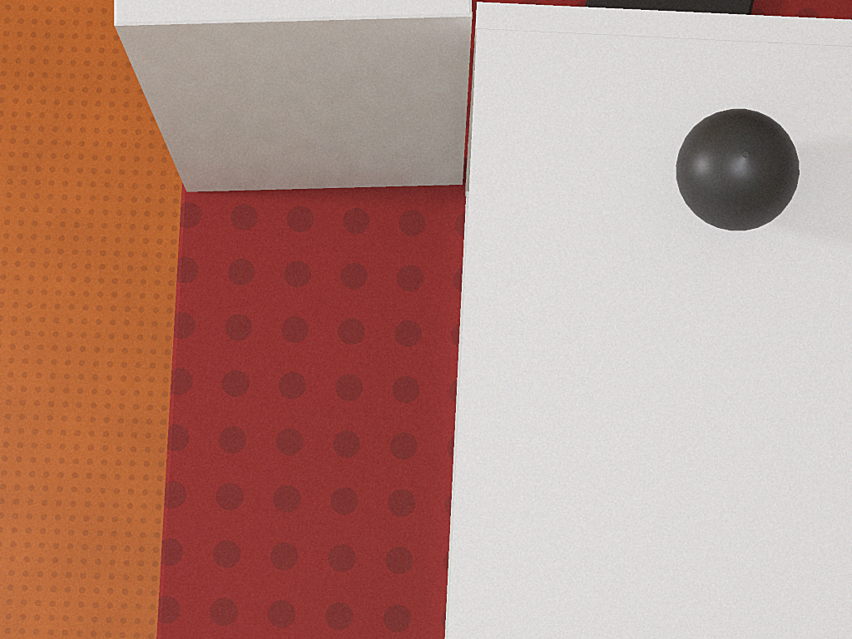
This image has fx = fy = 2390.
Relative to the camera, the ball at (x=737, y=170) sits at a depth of 815 millimeters.
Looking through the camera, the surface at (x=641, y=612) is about 830 millimeters away.
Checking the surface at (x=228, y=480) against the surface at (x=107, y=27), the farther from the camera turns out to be the surface at (x=107, y=27).
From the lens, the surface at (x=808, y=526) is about 835 millimeters away.
